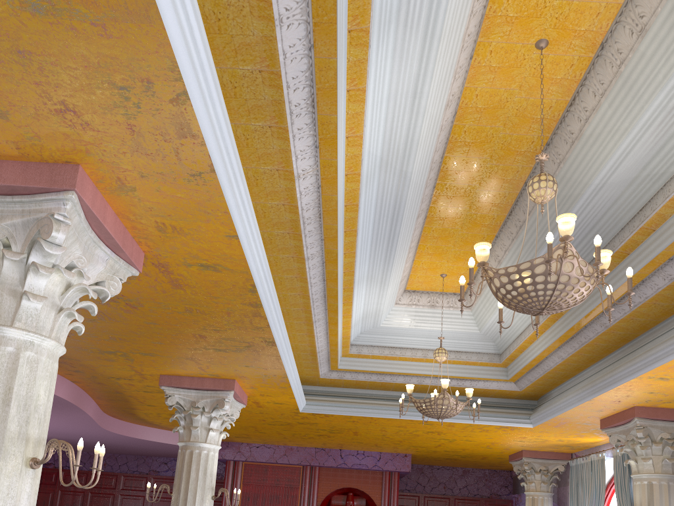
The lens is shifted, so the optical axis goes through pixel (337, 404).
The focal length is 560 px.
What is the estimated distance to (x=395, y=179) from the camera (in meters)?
5.03

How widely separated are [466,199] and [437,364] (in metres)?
3.52

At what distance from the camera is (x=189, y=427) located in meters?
7.87

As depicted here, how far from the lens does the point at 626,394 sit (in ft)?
23.2

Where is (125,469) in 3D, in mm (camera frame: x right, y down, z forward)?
(-6219, 1901, 16566)

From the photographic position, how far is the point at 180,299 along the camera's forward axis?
4.95 meters

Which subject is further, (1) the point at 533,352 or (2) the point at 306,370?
(2) the point at 306,370

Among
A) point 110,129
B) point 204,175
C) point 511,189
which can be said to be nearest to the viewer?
point 110,129

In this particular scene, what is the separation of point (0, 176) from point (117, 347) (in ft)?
11.9

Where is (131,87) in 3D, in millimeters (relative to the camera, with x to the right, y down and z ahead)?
(-910, -1400, 2495)

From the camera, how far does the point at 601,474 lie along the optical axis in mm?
10625

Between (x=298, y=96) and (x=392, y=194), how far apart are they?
6.94 ft

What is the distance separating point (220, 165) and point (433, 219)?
4.02m

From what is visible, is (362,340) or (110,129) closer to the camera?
(110,129)

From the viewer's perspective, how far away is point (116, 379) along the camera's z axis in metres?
8.22

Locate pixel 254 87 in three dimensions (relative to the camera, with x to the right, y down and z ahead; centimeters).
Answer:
(-47, -179, 319)

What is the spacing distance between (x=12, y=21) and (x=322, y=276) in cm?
376

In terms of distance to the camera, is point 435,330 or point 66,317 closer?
point 66,317

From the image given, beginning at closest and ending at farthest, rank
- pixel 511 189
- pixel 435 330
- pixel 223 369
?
pixel 511 189 < pixel 223 369 < pixel 435 330

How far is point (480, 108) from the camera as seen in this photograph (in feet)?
15.7

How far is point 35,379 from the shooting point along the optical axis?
10.7 feet

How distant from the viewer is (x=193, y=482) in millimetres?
7715

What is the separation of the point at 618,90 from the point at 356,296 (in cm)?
377
